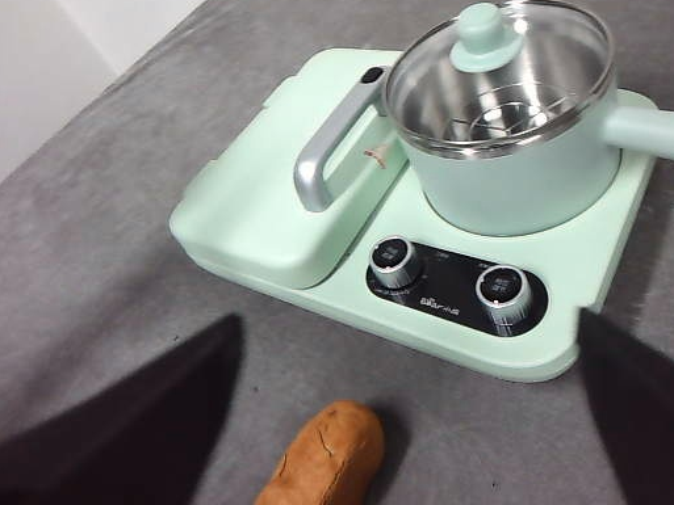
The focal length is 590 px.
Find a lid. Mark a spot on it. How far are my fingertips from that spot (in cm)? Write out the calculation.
Where the fingertips would meet: at (412, 330), depth ≈ 12.3 cm
Lid: at (503, 75), depth ≈ 40.0 cm
Ahead = object depth - fingertip depth = 40.0 - 12.3 = 27.7 cm
Right of the fingertips ≈ 6.4 cm
Down from the fingertips ≈ -10.6 cm
Total distance = sqrt(ahead^2 + right^2 + down^2) = sqrt(27.7^2 + 6.4^2 + (-10.6)^2) = 30.3 cm
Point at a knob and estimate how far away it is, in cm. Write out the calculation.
Pixel: (503, 291)
Opposite edges: (491, 267), (518, 321)
Size in the image = sqrt((518 - 491)^2 + (321 - 267)^2) = 60 px
Physical size ≈ 3.7 cm
Depth = focal length * physical size / size in the image = 590 * 3.7 / 60 = 36.4 cm
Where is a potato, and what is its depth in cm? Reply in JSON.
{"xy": [331, 462], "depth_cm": 35.3}
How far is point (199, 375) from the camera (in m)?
0.10
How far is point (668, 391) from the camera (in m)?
0.09
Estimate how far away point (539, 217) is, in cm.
39.8
